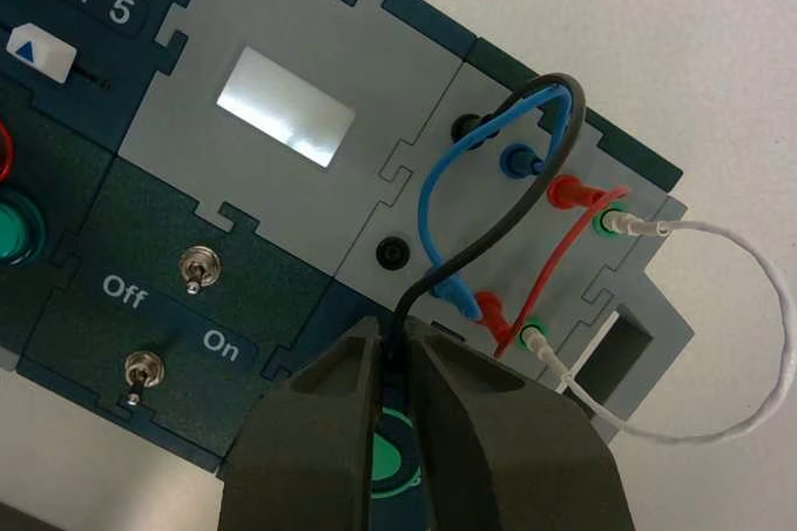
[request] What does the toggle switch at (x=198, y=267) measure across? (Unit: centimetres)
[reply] 1.7 cm
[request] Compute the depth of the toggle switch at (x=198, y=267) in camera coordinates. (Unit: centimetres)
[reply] 20.3 cm
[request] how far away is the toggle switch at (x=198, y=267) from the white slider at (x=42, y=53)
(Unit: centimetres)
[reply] 9.4 cm
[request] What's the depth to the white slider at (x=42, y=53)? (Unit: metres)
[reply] 0.175 m
